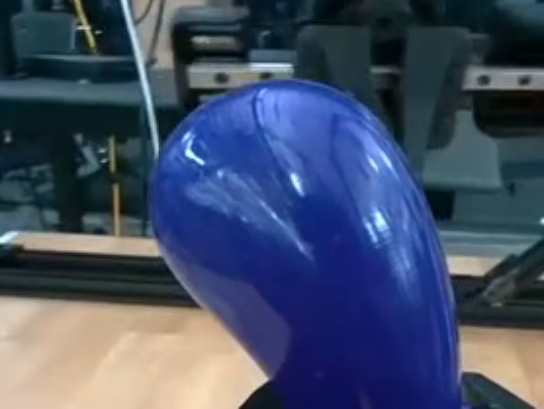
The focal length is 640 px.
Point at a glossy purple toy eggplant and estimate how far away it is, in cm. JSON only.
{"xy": [296, 229], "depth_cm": 7.7}
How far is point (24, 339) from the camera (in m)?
0.517
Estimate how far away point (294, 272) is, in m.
0.078
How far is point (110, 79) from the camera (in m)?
0.927
